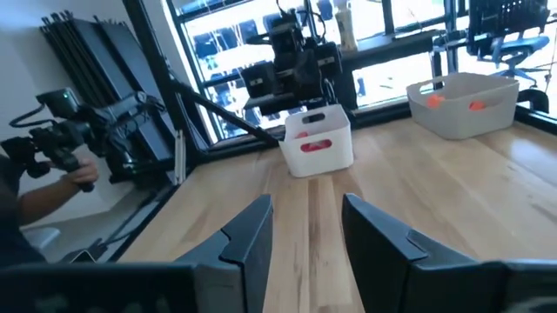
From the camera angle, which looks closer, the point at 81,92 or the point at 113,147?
the point at 113,147

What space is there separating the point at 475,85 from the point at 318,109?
0.35 m

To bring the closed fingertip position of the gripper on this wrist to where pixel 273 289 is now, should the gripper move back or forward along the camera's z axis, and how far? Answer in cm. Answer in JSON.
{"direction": "forward", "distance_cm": 20.8}

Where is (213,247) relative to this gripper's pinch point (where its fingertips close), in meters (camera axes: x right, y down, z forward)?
(-0.027, 0.002, -0.044)

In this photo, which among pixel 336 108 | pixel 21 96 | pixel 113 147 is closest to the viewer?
pixel 336 108

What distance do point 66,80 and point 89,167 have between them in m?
2.39

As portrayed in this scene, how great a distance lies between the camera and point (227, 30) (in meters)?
3.25

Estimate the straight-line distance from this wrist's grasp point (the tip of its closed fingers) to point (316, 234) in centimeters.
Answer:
29.3

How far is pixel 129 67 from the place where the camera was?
8.861ft

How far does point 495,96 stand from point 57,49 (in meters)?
3.02

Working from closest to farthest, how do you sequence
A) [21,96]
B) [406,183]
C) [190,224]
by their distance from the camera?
1. [406,183]
2. [190,224]
3. [21,96]

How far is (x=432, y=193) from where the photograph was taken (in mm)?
401

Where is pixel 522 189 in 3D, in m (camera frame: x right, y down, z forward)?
(0.308, 0.041, 0.359)

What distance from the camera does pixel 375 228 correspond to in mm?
76

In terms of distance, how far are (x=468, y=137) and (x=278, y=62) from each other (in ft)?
1.27

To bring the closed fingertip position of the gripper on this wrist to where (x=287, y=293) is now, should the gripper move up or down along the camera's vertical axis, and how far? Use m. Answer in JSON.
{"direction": "down", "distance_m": 0.131}

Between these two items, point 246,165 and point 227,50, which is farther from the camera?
point 227,50

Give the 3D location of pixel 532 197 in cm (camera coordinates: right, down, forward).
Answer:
(30.4, 5.0, 34.0)

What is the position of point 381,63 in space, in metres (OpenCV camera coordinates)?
(0.386, -0.366, 1.101)

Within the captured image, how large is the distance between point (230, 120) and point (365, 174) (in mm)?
391

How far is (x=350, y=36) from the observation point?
1.08 m

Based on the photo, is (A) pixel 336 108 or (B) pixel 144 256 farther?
(A) pixel 336 108

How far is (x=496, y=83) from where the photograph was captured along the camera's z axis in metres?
0.55

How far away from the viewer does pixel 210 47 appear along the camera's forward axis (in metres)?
3.35

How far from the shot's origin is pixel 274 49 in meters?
0.57

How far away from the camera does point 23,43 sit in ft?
6.91

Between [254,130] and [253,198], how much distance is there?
0.26 metres
